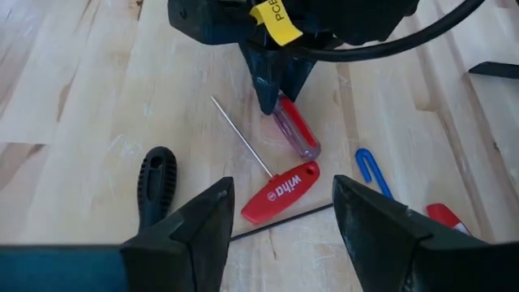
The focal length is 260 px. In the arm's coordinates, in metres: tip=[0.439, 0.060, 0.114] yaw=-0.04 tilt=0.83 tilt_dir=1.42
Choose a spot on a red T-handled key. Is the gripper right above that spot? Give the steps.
Red T-handled key: at (280, 192)
Where the gripper would land: (253, 230)
Error right in the image: about 0.020 m
Error up in the image: about 0.028 m
Image right, in the arm's axes = (cos(yaw), sin(yaw)) = (cos(-0.04), sin(-0.04)) = (0.999, -0.040)
Image up, in the arm's axes = (-sin(yaw), cos(yaw)) = (0.040, 0.999)
Move = error right * image right + error up * image up = 0.020 * (0.999, -0.040) + 0.028 * (0.040, 0.999) = (0.021, 0.027) m
Target = tip + move = (0.439, 0.060) + (0.021, 0.027) = (0.460, 0.087) m
Length of the move = sqrt(0.021^2 + 0.027^2) = 0.034 m
Lined up (within 0.02 m)? 0.034 >= 0.02, so no
